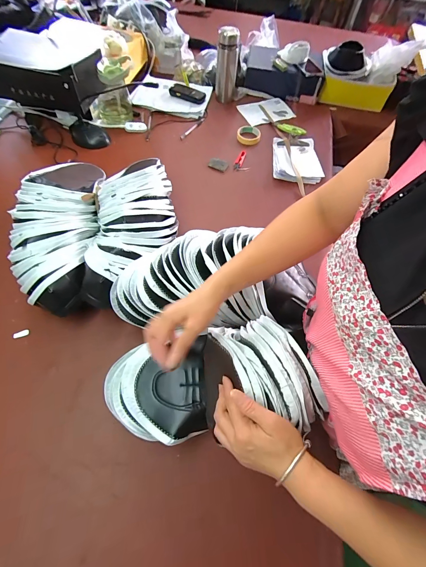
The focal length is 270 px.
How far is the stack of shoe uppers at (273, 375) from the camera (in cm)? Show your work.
Edge pixels: (205, 401), (326, 401)
Actual size ≈ 20.0 cm
Size in pixels = 326 - 205 = 121 px
Depth = focal length * actual size / size in pixels = 270 * 20.0 / 121 = 44.6 cm
